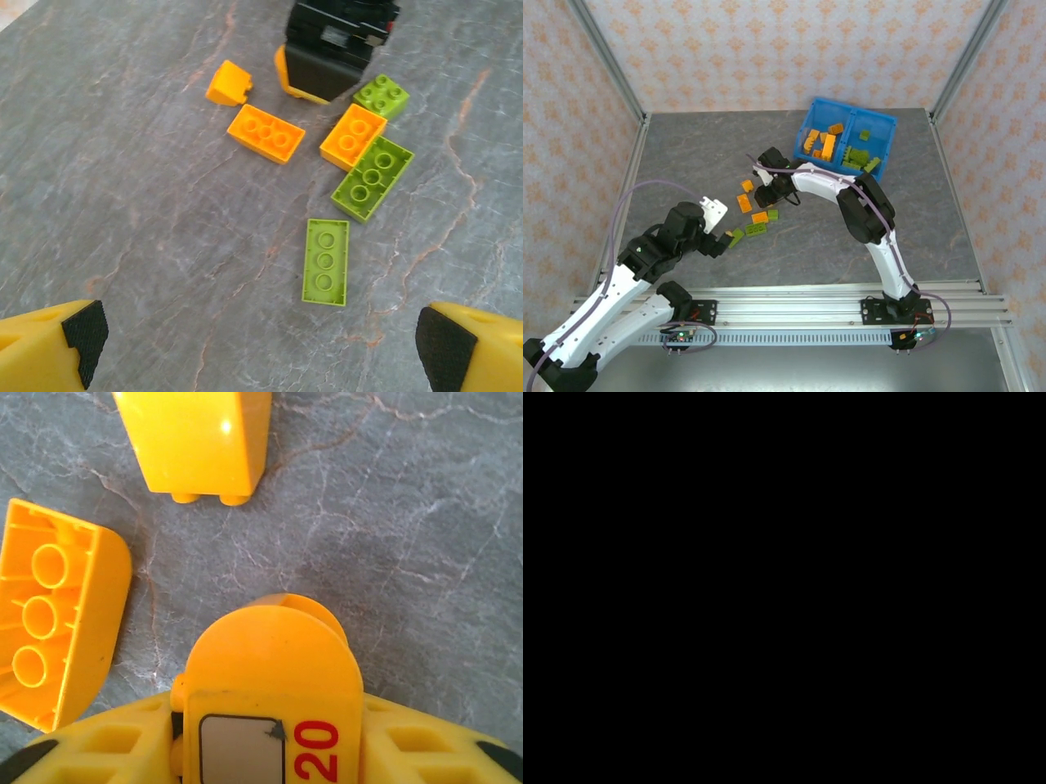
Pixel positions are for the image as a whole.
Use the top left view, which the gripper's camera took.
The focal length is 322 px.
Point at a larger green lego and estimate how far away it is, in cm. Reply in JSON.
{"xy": [374, 176], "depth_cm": 25.3}
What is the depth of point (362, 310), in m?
0.241
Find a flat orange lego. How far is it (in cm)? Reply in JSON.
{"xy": [353, 135], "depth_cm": 26.0}
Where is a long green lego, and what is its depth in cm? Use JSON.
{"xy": [326, 261], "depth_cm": 24.8}
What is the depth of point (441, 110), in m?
0.268
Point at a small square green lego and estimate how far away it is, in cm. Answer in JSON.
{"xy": [382, 95], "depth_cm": 26.6}
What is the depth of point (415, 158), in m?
0.262
